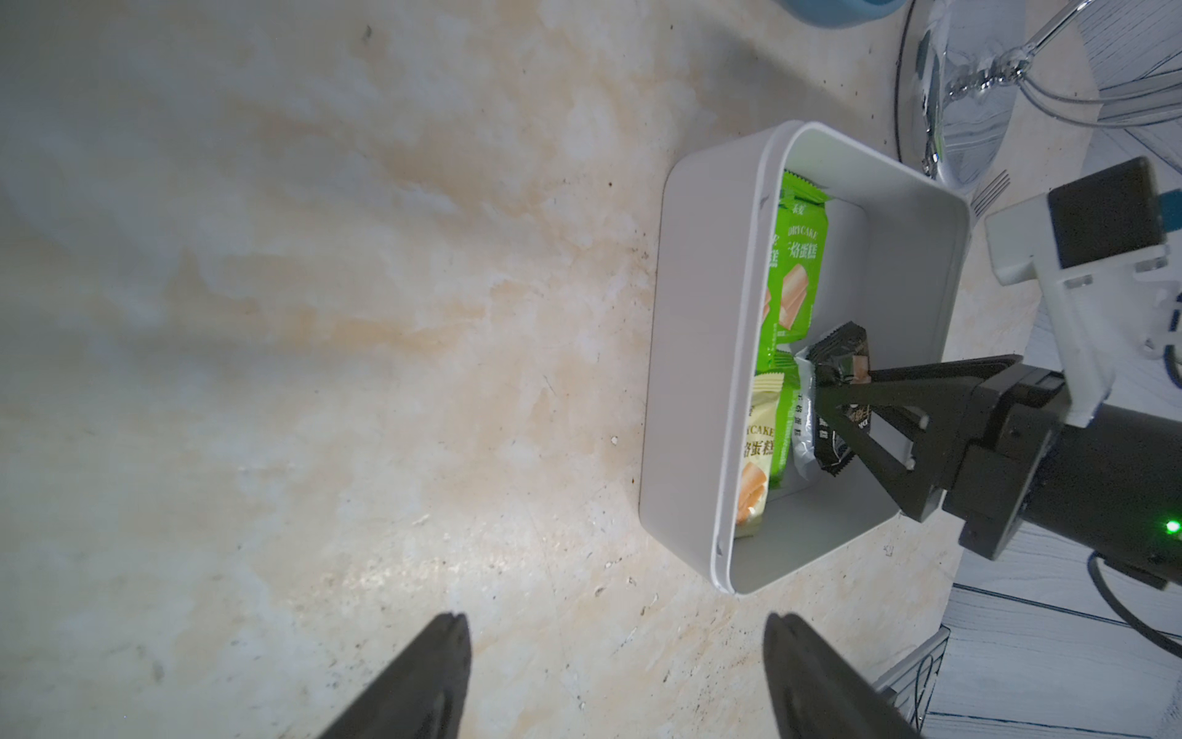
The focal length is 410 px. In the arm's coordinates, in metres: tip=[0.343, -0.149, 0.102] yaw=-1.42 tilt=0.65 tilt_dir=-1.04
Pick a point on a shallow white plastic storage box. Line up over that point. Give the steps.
Shallow white plastic storage box: at (896, 242)
Spot straight below the gripper: (475, 474)
Offset right in the image ≈ 0.250 m
Offset up in the image ≈ 0.088 m
Image right, in the arm's axes = (cos(yaw), sin(yaw)) = (cos(-1.42), sin(-1.42)) = (0.150, -0.989)
Image up, in the arm's axes = (-sin(yaw), cos(yaw)) = (0.989, 0.150)
Move = offset right × image right + offset up × image up = 0.250 × (0.150, -0.989) + 0.088 × (0.989, 0.150) = (0.125, -0.234) m
Target = tip + move = (0.343, -0.149) + (0.125, -0.234) = (0.468, -0.383) m
Distance to move = √(0.125² + (-0.234)²) = 0.265 m
Lined up already (within 0.02 m)? 0.265 ≥ 0.02, so no
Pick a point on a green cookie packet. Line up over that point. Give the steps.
Green cookie packet: at (802, 224)
Spot straight below the gripper: (475, 474)
Offset right in the image ≈ 0.160 m
Offset up in the image ≈ 0.093 m
Image right, in the arm's axes = (cos(yaw), sin(yaw)) = (cos(-1.42), sin(-1.42)) = (0.150, -0.989)
Image up, in the arm's axes = (-sin(yaw), cos(yaw)) = (0.989, 0.150)
Move = offset right × image right + offset up × image up = 0.160 × (0.150, -0.989) + 0.093 × (0.989, 0.150) = (0.116, -0.144) m
Target = tip + move = (0.343, -0.149) + (0.116, -0.144) = (0.459, -0.293) m
Distance to move = √(0.116² + (-0.144)²) = 0.185 m
Lined up already (within 0.02 m)? 0.185 ≥ 0.02, so no
